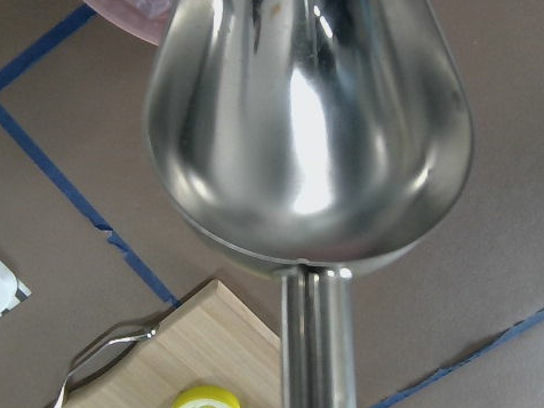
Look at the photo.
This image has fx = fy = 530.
1. What distance separates the spot at pixel 16,62 from the spot at pixel 14,88 (centimetres)? Round it. Just the number.
2
2. Estimate how far from the lens the spot at pixel 190,108 is. Report lengths in centimetres. Round it. Just the number.
14
3. The spot at pixel 14,88 or the spot at pixel 418,9: which one is farther away from the camera?
spot at pixel 14,88
